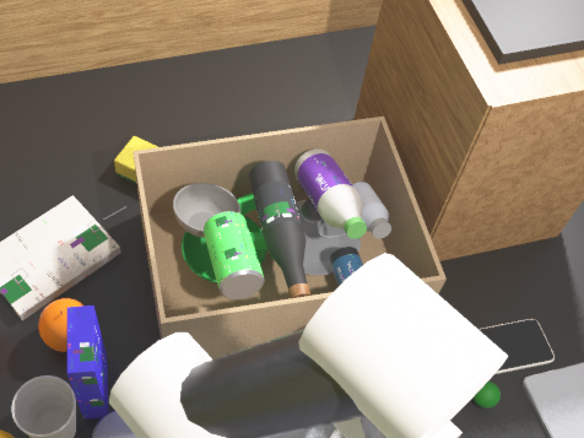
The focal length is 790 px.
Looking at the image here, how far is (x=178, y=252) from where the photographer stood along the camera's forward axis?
131.2 cm

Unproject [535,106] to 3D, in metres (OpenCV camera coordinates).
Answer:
(0.303, -0.141, 1.055)

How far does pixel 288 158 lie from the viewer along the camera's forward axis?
1314 millimetres

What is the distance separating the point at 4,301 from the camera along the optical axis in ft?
4.055

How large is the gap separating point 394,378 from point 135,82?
3.560ft

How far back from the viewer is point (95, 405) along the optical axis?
1102 millimetres

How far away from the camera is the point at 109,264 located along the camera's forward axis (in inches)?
50.89

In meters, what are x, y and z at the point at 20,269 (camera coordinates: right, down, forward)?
(-0.440, 0.081, 1.248)

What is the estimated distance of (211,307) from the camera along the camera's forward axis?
126.1 centimetres

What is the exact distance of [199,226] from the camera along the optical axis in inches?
49.65

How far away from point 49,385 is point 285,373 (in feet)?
1.871

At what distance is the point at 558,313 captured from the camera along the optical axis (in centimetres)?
132.2

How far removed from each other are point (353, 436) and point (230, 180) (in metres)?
0.510

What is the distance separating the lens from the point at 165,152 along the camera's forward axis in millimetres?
1223

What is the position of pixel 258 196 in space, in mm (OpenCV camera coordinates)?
(-52, -34, 1227)

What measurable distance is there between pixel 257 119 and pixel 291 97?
0.283ft
